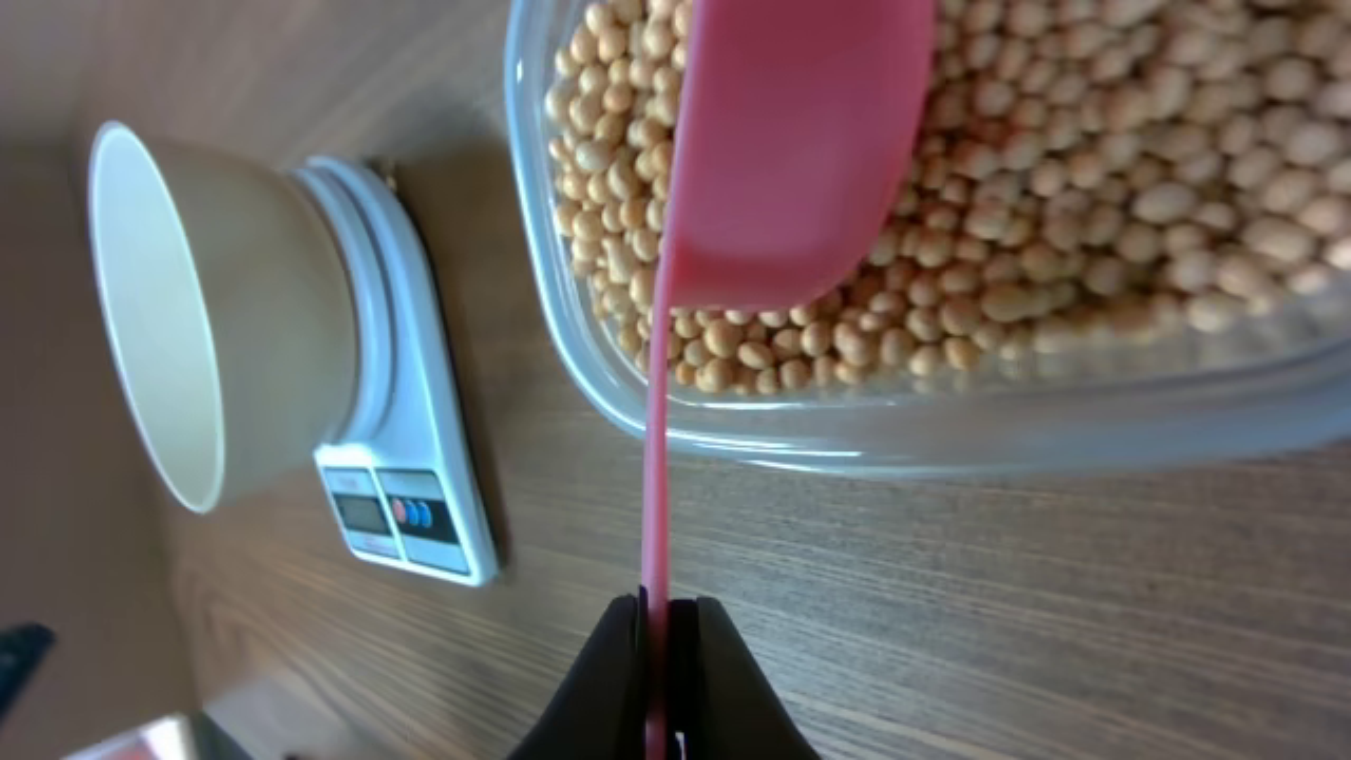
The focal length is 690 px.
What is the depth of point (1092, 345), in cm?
11.0
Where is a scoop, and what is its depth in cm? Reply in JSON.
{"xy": [805, 91], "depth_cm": 10.1}
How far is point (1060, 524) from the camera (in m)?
0.162
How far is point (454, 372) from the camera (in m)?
0.330
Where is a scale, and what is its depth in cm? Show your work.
Pixel: (395, 467)
Endpoints: (326, 160), (420, 573)
Size in the image = sqrt((420 - 326)^2 + (573 - 160)^2) = 424 px
True size: about 21.4 cm
Distance from the camera = focal length * true size / size in the image = 690 * 21.4 / 424 = 34.8 cm
